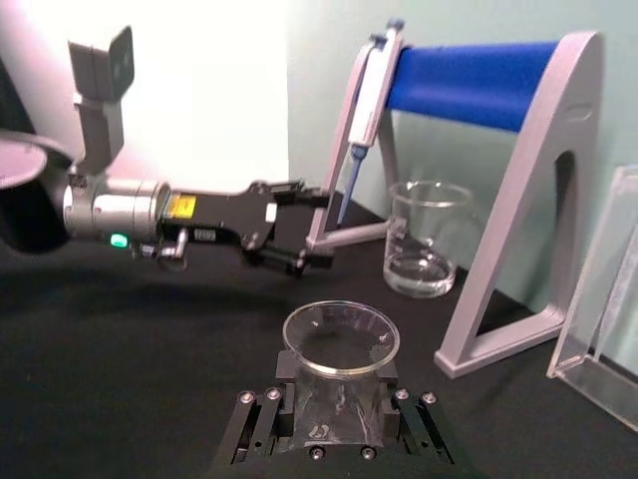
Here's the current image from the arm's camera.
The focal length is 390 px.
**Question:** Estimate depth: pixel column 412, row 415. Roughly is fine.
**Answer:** 0.13 m

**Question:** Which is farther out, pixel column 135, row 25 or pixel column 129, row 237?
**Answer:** pixel column 135, row 25

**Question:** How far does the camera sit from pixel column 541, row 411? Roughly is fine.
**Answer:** 0.31 m

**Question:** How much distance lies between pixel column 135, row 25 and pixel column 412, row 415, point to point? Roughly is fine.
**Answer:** 1.00 m

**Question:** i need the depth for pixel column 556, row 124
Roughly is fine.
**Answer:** 0.28 m

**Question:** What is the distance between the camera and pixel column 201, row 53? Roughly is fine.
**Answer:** 0.92 m

